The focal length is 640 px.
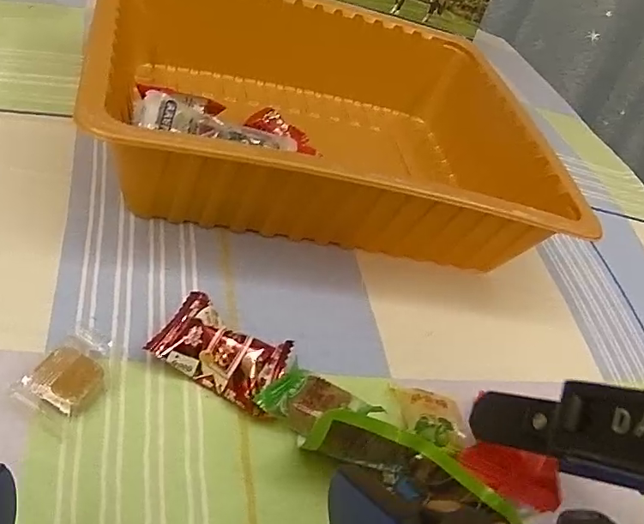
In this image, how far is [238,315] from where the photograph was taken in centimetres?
27.5

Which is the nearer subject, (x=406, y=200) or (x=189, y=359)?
(x=189, y=359)

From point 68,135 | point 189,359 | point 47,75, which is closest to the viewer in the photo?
point 189,359

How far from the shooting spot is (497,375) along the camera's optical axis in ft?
1.017

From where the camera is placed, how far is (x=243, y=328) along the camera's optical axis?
0.887ft

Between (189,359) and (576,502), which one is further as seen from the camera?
(576,502)

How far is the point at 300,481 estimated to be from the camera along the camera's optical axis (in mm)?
224

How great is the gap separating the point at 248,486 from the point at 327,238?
0.146 metres

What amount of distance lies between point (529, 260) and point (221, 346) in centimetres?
24.3

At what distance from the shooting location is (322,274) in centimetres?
31.5

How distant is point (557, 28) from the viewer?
0.907m

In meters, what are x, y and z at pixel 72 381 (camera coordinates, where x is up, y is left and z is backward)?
(-0.041, 0.086, -0.206)

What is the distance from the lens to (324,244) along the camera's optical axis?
13.10 inches

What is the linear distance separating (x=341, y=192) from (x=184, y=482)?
14.6 centimetres

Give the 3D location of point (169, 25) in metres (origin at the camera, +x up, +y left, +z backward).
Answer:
(0.159, 0.094, -0.396)

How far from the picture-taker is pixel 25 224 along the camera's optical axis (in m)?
0.269

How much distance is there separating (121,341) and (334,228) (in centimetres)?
12.4
